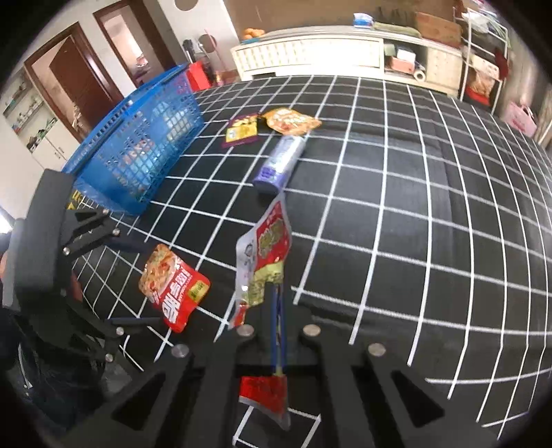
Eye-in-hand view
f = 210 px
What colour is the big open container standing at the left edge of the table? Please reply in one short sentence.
The container is blue.
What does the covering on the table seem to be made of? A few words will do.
Fabric or vinyl sheeting
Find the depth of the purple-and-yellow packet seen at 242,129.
From the viewpoint of this photo, the purple-and-yellow packet seen at 242,129 is 30.5 centimeters away.
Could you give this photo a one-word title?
Snacks
